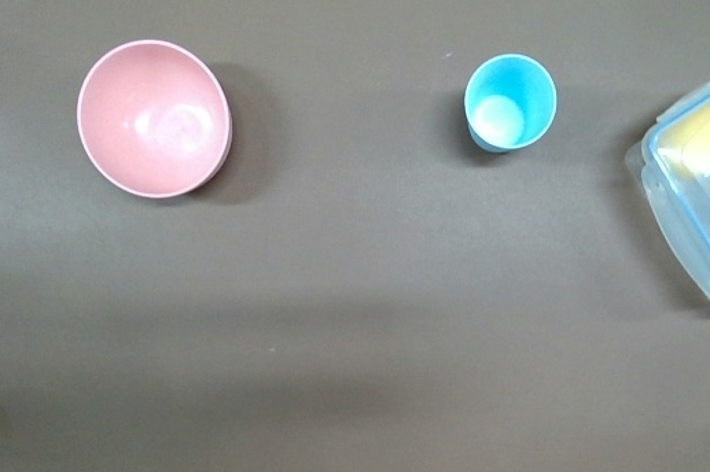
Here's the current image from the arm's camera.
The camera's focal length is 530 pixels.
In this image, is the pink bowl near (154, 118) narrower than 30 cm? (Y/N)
Y.

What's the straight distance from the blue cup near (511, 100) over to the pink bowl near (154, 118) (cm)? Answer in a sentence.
The actual distance between the blue cup near (511, 100) and the pink bowl near (154, 118) is close to 34.1 cm.

